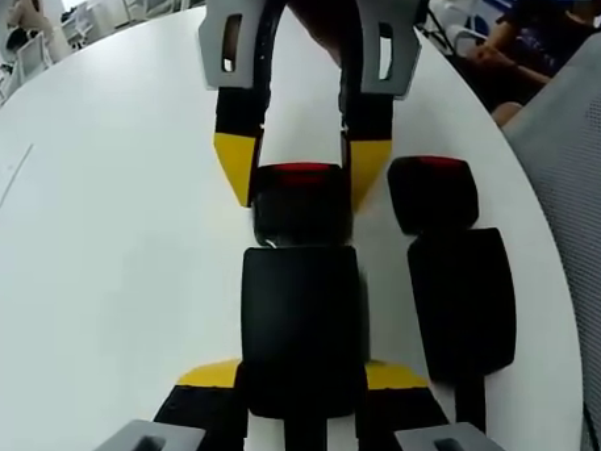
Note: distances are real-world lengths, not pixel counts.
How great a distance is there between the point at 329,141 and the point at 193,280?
0.139 m

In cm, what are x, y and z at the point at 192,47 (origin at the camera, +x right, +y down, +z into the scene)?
(-15.1, -25.0, 31.3)

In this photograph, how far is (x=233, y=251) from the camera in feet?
0.531

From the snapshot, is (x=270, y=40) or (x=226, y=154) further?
(x=226, y=154)

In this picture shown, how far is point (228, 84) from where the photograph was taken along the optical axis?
11.7 centimetres

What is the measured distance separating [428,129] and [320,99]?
0.100 m

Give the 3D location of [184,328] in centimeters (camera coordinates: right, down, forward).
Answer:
(-6.5, 5.8, 13.9)

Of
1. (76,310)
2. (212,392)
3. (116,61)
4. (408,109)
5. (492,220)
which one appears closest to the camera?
(212,392)

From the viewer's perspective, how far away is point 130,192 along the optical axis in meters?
0.184

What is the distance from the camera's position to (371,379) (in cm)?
8.5

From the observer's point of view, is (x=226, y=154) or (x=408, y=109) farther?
(x=408, y=109)

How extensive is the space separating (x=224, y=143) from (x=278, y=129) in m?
0.087

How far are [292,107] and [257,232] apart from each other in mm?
131

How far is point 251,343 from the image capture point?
103 millimetres

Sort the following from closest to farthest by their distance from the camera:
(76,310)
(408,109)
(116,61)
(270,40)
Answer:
(270,40) → (76,310) → (408,109) → (116,61)

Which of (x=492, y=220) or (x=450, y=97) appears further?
(x=450, y=97)

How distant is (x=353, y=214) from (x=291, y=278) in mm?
75

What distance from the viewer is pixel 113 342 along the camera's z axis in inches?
5.18

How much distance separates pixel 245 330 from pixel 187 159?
0.146 meters

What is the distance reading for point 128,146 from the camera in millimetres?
210

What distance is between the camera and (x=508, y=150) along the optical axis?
20.9 cm

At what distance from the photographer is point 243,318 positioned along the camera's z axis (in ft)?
0.355

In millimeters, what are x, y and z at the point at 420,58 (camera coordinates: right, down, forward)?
(155, -214, 288)
